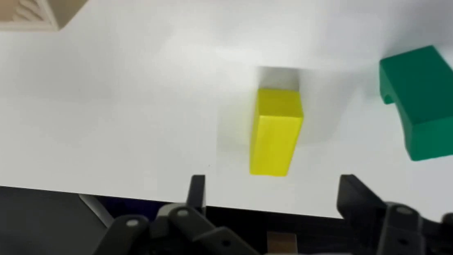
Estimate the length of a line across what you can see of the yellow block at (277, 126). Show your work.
Actual span ≈ 6.3 cm
Edges: (271, 175), (282, 89)
Span in the image = √((282 − 271)² + (175 − 89)²) = 87 px
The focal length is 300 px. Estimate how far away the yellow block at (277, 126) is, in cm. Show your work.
Distance from the camera = focal length × actual span / span in the image = 300 × 6.3 / 87 = 21.7 cm
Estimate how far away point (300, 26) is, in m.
0.177
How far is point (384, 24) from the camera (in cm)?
17.2
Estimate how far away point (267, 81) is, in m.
0.207
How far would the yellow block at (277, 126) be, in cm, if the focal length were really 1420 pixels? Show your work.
Distance from the camera = focal length × actual span / span in the image = 1420 × 6.3 / 87 = 102.8 cm
